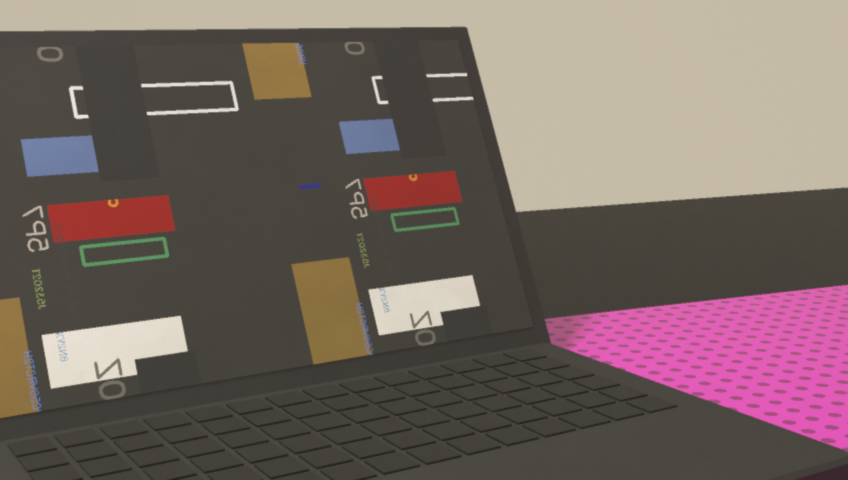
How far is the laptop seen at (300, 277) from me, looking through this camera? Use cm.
57.3 cm
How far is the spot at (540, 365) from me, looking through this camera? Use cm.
58.4 cm
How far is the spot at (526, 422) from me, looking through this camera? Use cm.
50.3 cm
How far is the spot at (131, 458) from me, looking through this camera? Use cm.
46.4 cm
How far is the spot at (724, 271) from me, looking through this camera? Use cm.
386.5 cm
